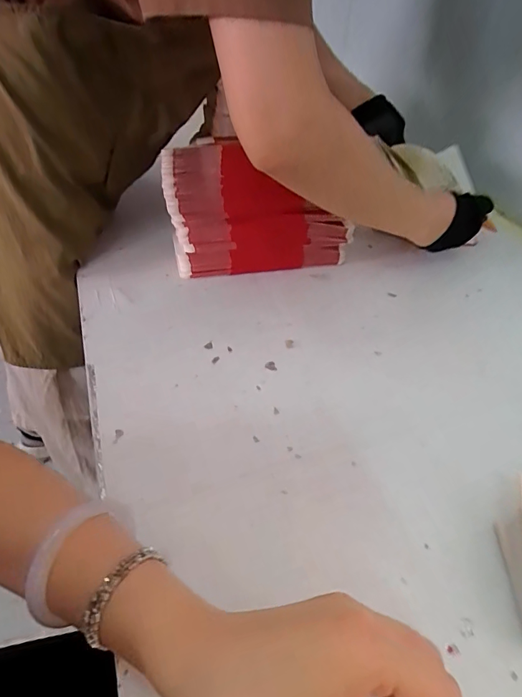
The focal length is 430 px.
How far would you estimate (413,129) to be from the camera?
2.996ft

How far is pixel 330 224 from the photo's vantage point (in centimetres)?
53.8

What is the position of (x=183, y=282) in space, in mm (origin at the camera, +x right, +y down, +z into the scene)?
(-98, -83, 540)

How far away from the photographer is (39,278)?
1.714ft

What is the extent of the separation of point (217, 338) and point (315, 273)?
0.609 feet

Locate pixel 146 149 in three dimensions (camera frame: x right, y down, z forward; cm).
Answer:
(-15.2, -26.3, 56.3)

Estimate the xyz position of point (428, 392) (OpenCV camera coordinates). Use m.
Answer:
(0.167, 0.044, 0.425)

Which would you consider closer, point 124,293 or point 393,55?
point 124,293

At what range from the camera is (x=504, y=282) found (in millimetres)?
569

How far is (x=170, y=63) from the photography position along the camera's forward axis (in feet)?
1.59

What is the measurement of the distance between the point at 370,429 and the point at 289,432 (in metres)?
0.07

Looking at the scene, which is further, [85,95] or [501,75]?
[501,75]

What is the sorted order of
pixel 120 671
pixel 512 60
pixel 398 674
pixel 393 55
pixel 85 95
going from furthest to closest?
1. pixel 393 55
2. pixel 512 60
3. pixel 85 95
4. pixel 120 671
5. pixel 398 674

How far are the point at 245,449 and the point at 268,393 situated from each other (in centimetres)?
6.8

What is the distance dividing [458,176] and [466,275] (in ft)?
0.76

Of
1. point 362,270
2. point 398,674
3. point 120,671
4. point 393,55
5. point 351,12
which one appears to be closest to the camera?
point 398,674

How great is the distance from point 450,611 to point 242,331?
311mm

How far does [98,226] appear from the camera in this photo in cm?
57.4

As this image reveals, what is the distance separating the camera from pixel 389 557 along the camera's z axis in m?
0.30

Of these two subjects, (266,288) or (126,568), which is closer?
(126,568)

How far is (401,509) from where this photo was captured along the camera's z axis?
1.089 ft

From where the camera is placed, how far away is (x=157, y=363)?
43.7 cm

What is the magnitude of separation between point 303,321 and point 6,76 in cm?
41.7
